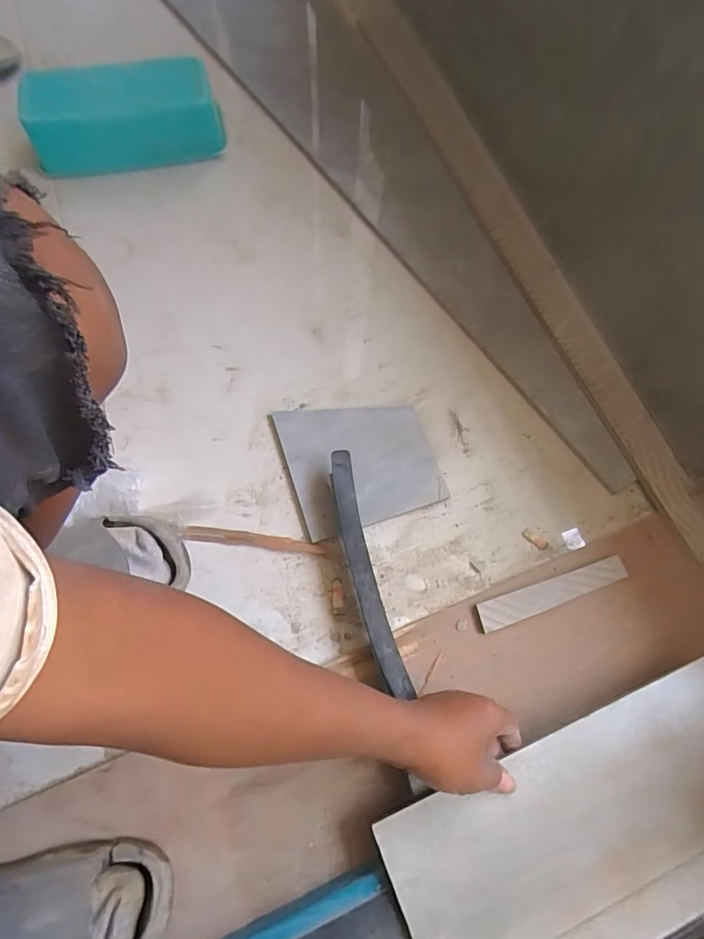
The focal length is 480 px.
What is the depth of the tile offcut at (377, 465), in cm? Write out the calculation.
Edge pixels: (289, 480), (426, 435)
True size ≈ 15.7 cm
Size in pixels = sqrt((426 - 289)^2 + (480 - 435)^2) = 144 px
Distance = focal length * true size / size in pixels = 480 * 15.7 / 144 = 52.3 cm
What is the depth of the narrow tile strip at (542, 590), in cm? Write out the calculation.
Edge pixels: (479, 620), (625, 566)
True size ≈ 15.7 cm
Size in pixels = sqrt((625 - 479)^2 + (620 - 566)^2) = 156 px
Distance = focal length * true size / size in pixels = 480 * 15.7 / 156 = 48.3 cm
